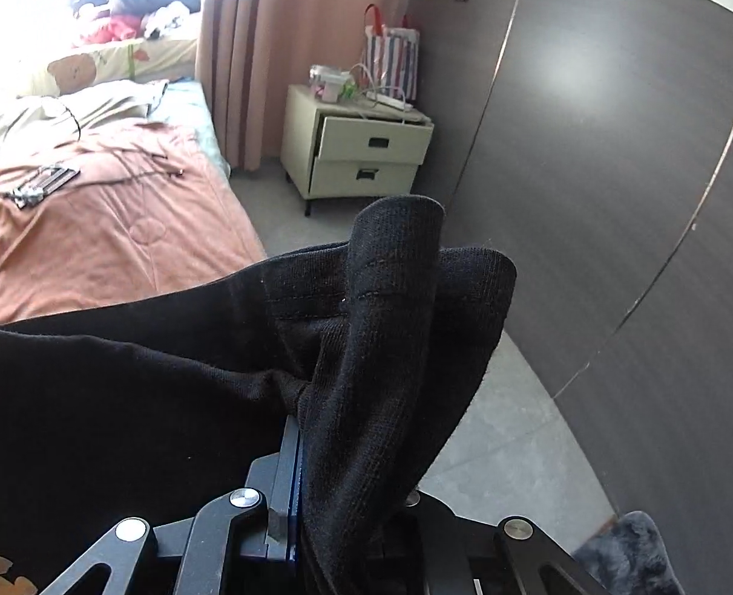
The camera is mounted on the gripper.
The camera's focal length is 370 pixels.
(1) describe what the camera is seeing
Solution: A gripper is holding a dark piece of fabric in a bedroom, with a bed on the left, a small drawer cabinet by the curtain and dark panels on the right.
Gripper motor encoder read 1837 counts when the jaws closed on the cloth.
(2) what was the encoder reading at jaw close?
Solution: 1837 counts
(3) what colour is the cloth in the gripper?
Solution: black
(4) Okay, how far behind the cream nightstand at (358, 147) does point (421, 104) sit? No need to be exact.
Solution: around 0.23 m
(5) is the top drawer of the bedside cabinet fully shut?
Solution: No, it looks slightly open.
